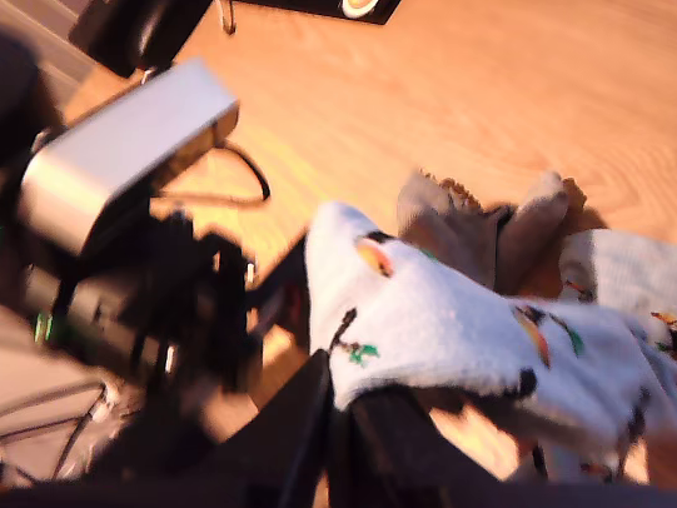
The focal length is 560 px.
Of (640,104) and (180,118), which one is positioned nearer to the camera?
(180,118)

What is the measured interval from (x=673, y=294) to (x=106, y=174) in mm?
291

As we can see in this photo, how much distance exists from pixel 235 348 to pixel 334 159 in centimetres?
31.4

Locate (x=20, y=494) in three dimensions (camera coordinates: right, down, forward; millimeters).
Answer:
(-31, 24, 55)

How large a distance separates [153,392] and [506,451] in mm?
233

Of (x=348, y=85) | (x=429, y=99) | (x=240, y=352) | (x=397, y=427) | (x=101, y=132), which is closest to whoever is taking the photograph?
(x=397, y=427)

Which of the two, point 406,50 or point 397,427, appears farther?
point 406,50

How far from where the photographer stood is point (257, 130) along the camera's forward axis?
0.573 meters

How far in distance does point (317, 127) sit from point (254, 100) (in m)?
0.103

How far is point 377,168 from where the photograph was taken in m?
0.471

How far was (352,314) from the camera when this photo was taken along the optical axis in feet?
0.372

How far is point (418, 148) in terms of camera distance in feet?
1.490

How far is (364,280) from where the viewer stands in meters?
0.118

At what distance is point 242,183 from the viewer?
559 mm

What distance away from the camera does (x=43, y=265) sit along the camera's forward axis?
20.1cm

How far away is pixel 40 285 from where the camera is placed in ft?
0.671

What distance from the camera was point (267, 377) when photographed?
460 mm

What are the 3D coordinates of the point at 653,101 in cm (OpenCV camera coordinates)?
(20.0, -9.7, 36.6)

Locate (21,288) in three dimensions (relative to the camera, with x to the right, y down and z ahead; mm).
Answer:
(-115, 12, 204)

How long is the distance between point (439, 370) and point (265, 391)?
377mm

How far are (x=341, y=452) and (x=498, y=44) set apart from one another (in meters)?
0.413

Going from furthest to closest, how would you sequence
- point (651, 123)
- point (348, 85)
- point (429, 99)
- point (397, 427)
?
point (348, 85) → point (429, 99) → point (651, 123) → point (397, 427)
